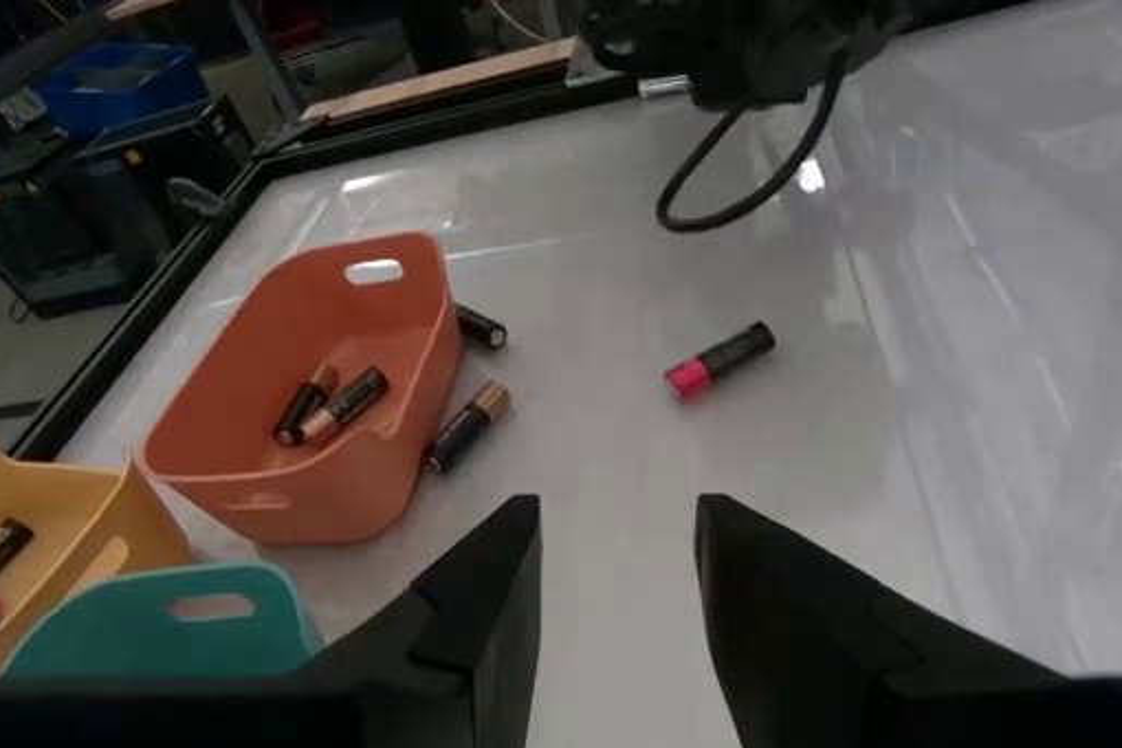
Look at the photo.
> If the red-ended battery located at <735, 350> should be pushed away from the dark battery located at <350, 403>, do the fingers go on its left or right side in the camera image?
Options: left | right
left
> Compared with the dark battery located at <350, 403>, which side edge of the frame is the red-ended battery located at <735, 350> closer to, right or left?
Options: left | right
right
